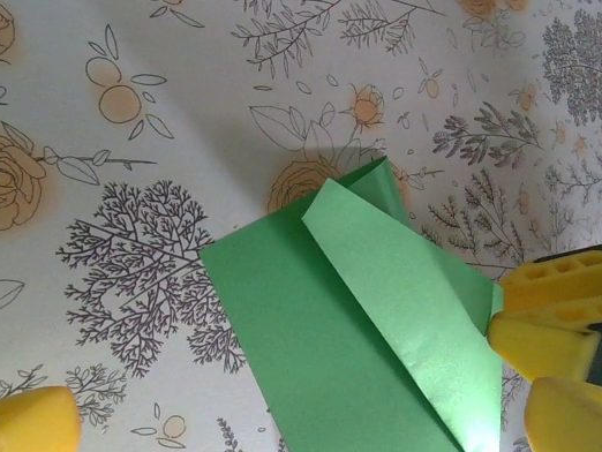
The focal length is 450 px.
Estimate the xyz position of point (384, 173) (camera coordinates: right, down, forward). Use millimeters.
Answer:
(36, -23, 198)

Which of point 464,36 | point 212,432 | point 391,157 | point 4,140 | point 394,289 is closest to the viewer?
point 4,140

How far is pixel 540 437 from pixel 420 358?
0.307 feet

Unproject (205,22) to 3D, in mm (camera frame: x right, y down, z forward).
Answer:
(-32, -69, 154)

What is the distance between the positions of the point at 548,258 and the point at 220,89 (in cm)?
17.0

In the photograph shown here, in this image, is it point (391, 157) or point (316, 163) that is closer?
point (316, 163)

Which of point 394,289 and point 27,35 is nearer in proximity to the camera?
point 27,35

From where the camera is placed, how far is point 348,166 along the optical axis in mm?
189

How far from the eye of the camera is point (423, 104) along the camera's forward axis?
0.220 meters

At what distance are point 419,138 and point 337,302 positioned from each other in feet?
0.307

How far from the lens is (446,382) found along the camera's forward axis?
0.188 metres

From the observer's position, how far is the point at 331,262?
168mm

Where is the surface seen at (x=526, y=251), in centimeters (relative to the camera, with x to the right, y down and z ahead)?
(13.6, 1.6, 27.3)

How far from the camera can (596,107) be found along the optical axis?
33.9 cm

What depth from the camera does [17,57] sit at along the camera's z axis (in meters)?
0.120

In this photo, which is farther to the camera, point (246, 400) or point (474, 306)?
point (474, 306)

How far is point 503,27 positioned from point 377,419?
0.229 meters

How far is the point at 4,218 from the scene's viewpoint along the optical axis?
0.117 meters

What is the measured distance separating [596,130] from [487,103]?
0.144 m

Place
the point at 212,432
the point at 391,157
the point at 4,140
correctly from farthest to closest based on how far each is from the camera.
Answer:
1. the point at 391,157
2. the point at 212,432
3. the point at 4,140

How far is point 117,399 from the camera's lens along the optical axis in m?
0.131

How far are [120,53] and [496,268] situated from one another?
215 mm

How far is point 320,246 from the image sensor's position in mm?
168
